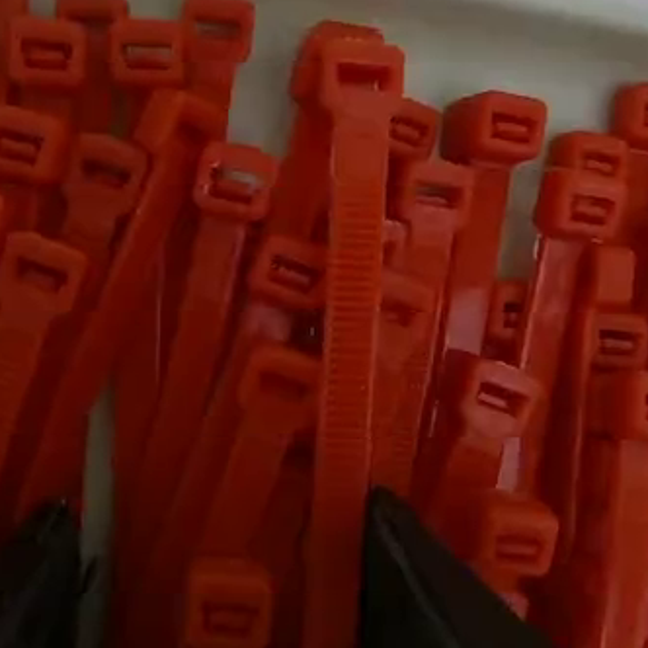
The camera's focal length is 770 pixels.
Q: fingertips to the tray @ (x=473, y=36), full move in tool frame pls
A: right by 34mm, up by 55mm and forward by 34mm
